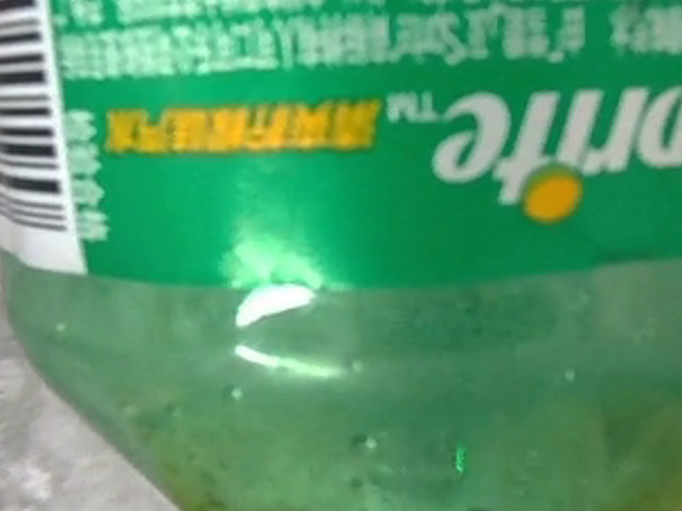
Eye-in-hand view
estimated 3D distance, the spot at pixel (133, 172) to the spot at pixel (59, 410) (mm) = 83
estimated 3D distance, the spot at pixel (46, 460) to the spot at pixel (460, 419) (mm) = 94
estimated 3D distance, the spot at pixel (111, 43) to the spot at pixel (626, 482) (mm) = 43
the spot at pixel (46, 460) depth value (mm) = 131
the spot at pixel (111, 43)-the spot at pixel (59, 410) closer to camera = spot at pixel (111, 43)
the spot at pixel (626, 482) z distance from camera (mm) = 57
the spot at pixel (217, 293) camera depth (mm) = 55
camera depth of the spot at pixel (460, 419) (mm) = 52
